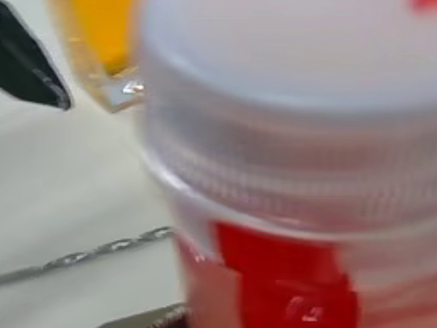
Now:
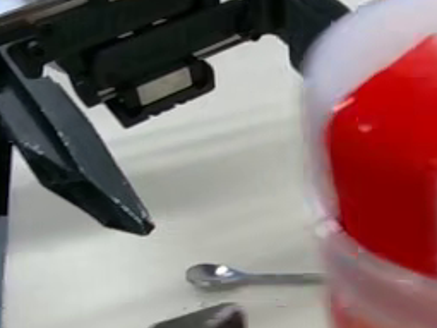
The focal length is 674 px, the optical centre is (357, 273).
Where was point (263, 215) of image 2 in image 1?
out of view
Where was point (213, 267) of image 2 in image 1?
out of view
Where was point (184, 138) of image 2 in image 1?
out of view
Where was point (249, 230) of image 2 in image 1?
out of view
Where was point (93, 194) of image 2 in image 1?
out of view
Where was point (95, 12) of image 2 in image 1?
out of view
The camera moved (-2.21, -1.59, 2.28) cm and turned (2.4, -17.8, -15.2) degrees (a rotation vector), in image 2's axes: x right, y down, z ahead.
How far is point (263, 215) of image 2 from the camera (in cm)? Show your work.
Match in image 1: out of view, so can't triangulate
Depth by eye ≈ 34.8 cm
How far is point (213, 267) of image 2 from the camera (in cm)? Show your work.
Match in image 1: out of view, so can't triangulate
Depth by eye ≈ 31.3 cm
